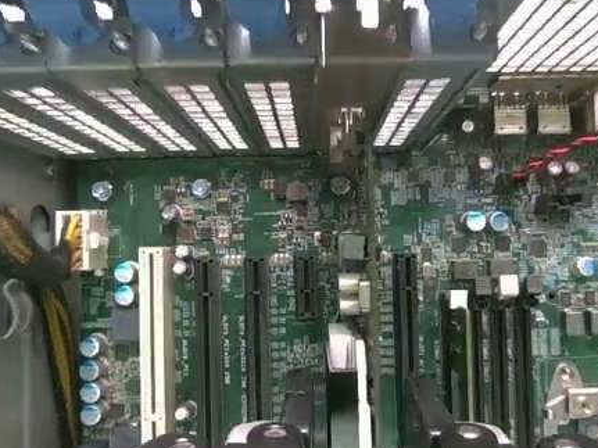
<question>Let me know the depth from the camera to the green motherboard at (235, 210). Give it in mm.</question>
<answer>232</answer>
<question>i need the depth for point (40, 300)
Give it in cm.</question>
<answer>20.7</answer>
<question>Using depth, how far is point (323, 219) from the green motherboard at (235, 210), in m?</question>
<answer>0.038</answer>
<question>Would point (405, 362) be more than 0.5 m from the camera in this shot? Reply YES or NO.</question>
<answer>NO</answer>
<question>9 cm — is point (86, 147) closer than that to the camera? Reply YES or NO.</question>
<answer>NO</answer>
